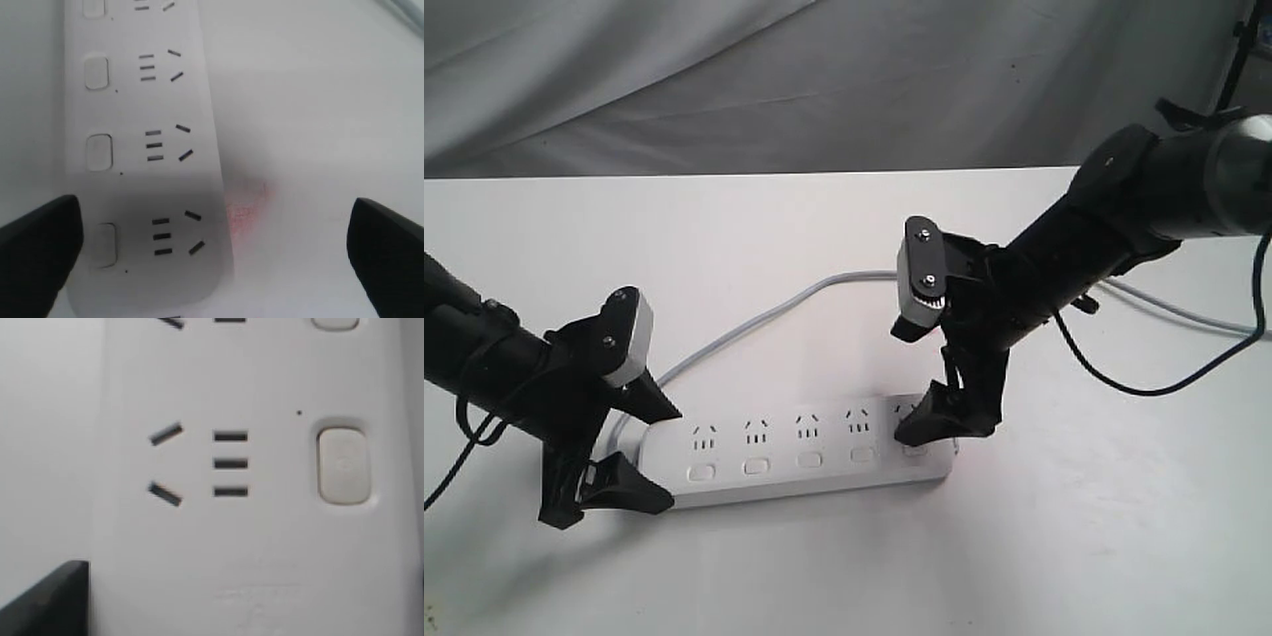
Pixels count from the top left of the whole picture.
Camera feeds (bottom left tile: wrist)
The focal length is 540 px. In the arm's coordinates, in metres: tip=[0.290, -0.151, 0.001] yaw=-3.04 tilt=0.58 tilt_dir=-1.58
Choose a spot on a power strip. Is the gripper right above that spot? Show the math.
Power strip: at (254, 567)
Where the gripper would land: (259, 620)
Error right in the image ≈ -0.002 m
Error up in the image ≈ 0.010 m
Image right, in the arm's axes = (cos(yaw), sin(yaw)) = (cos(-3.04), sin(-3.04)) = (-0.995, -0.101)
Image up, in the arm's axes = (-sin(yaw), cos(yaw)) = (0.101, -0.995)
Move = error right × image right + error up × image up = -0.002 × (-0.995, -0.101) + 0.010 × (0.101, -0.995) = (0.003, -0.010) m
Goal = tip + move = (0.290, -0.151) + (0.003, -0.010) = (0.293, -0.161) m
Length of the move = √(0.003² + (-0.010)²) = 0.010 m
Lined up (within 0.02 m)? 0.010 < 0.02, so yes
